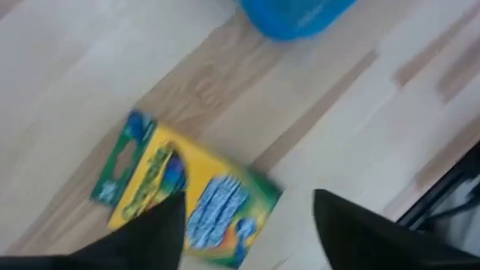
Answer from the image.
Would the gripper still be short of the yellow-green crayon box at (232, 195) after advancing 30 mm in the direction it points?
Yep
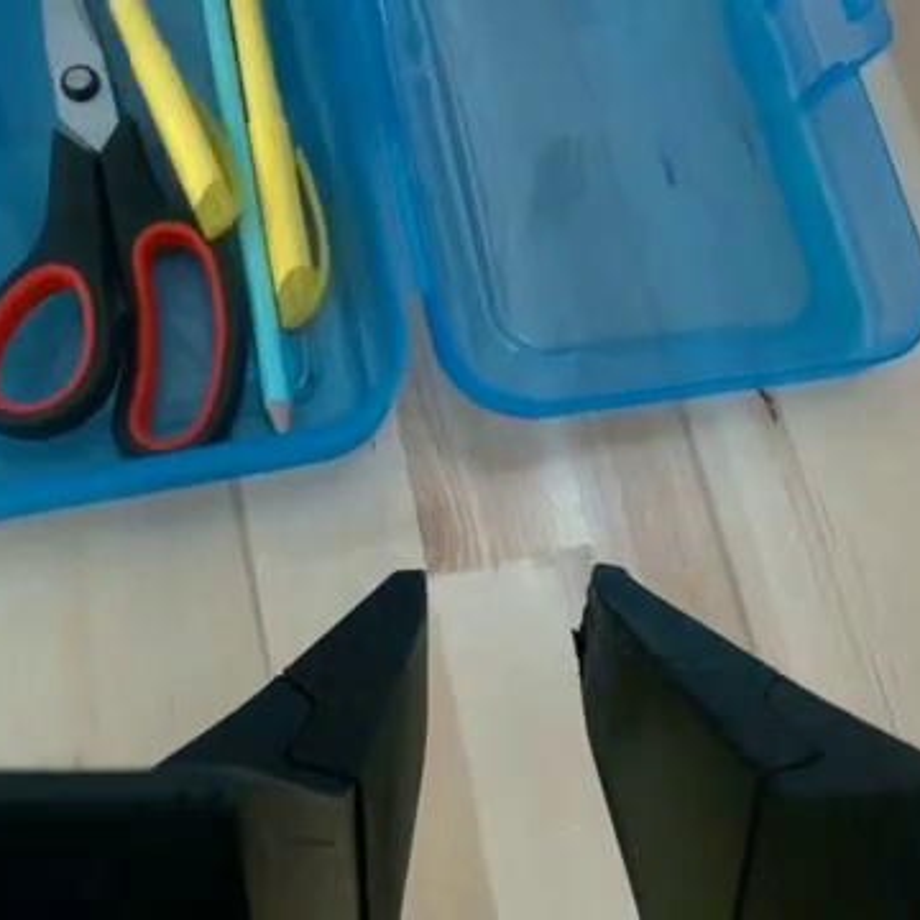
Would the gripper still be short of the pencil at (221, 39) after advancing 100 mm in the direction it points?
Yep
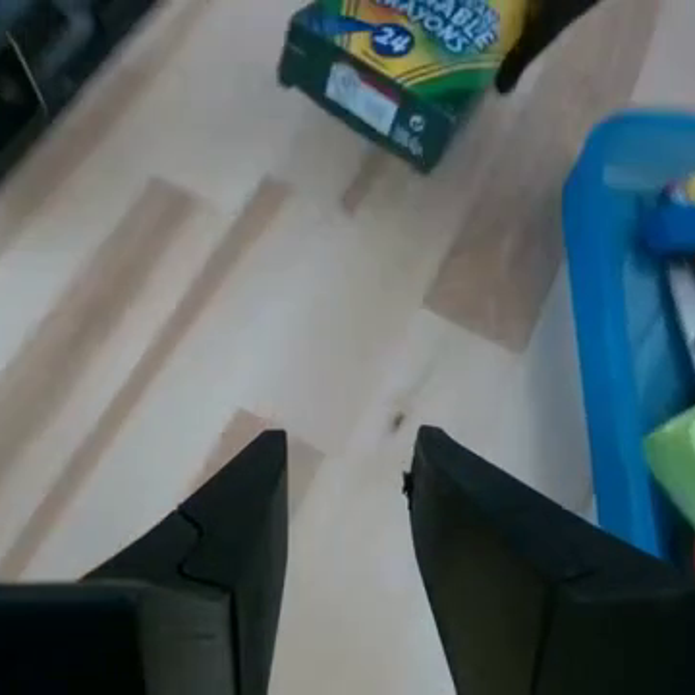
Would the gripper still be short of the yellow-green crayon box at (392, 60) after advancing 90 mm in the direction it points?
Yep
